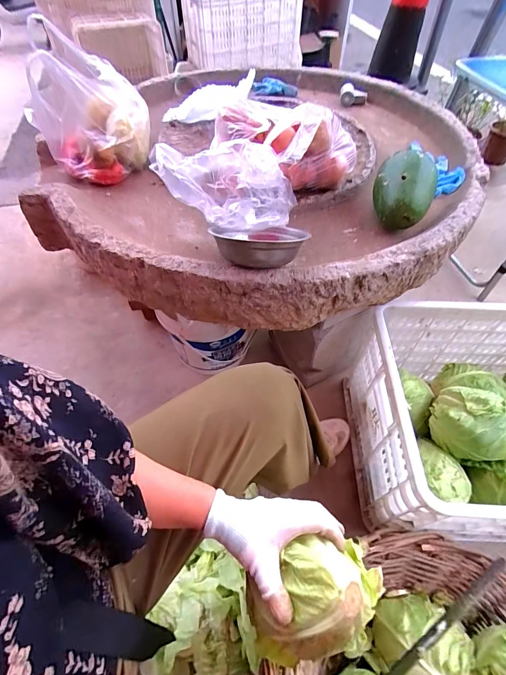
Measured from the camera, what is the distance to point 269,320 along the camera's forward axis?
24.01 inches

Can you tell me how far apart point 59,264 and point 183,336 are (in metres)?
1.065

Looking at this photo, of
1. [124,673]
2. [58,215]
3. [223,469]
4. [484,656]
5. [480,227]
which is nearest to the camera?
[124,673]

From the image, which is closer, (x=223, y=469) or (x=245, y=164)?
(x=223, y=469)

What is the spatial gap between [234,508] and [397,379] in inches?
16.32

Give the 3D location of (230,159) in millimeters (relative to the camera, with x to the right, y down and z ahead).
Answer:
(-39, -310, 583)

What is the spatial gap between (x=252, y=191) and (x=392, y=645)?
0.808 metres

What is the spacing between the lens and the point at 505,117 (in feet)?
5.143

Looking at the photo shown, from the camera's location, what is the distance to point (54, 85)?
2.781 ft

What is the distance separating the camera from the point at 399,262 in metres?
0.538

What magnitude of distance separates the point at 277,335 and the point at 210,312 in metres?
0.447

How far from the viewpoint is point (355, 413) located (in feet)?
2.931

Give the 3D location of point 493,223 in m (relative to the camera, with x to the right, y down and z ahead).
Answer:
(1.025, -0.488, 1.429)

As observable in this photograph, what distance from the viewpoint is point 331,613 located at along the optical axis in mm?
313

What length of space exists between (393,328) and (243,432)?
0.545 meters

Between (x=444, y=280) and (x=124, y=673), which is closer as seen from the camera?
(x=124, y=673)

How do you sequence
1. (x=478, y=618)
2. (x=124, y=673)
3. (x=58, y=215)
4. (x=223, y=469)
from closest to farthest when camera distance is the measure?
(x=124, y=673) → (x=223, y=469) → (x=478, y=618) → (x=58, y=215)

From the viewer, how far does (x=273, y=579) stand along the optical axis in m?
0.331

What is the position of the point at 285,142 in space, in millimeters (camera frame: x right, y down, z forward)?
(63, -377, 649)

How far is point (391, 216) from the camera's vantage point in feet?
1.977

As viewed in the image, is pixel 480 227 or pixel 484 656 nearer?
pixel 484 656

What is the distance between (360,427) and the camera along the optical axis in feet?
2.724

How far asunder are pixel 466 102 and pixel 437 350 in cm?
129.2
